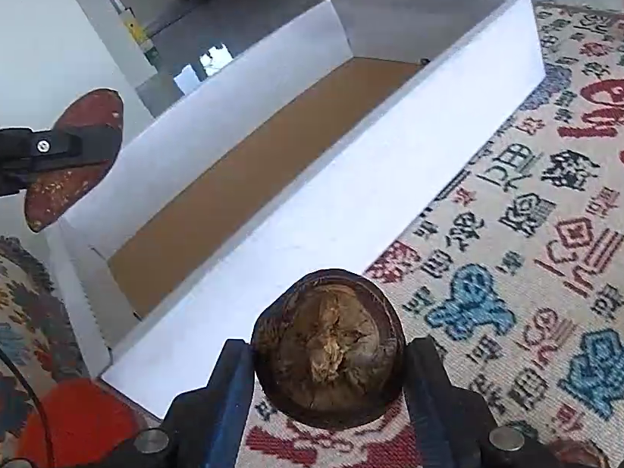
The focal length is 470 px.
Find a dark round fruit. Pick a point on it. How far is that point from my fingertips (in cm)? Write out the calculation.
Where the fingertips would meet: at (329, 360), depth ≈ 12.9 cm
Dark round fruit: at (328, 348), depth ≈ 11.1 cm
Ahead = object depth − fingertip depth = 11.1 − 12.9 = -1.8 cm
Right of the fingertips ≈ 0.0 cm
Down from the fingertips ≈ -0.8 cm
Total distance = √(ahead² + right² + down²) = √((-1.8)² + 0.0² + (-0.8)²) = 2.0 cm
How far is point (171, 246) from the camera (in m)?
0.491
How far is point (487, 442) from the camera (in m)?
0.074
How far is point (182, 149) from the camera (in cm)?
54.6
